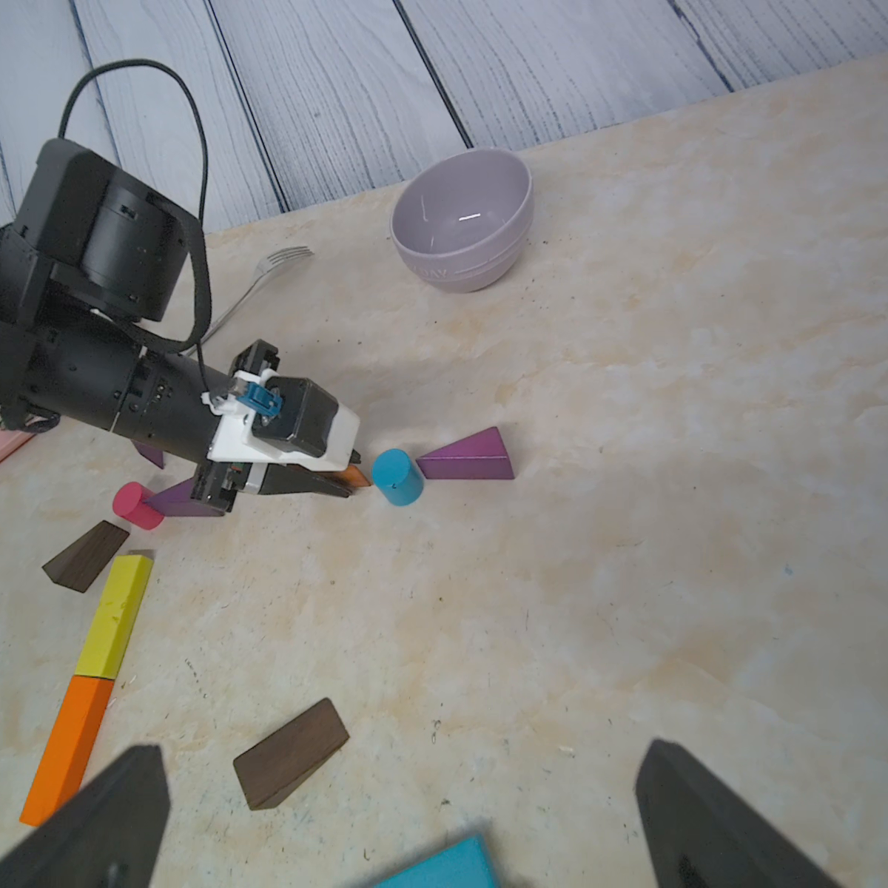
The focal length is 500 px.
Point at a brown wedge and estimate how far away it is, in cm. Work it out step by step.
Pixel: (291, 752)
Opposite edges: (274, 731), (307, 778)
Size in pixels = √((307 - 274)² + (778 - 731)²) = 57 px
Actual size ≈ 3.2 cm
Distance = focal length · actual size / size in pixels = 500 · 3.2 / 57 = 28.1 cm
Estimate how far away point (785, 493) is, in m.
0.276
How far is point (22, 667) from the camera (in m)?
0.414
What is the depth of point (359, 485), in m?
0.373
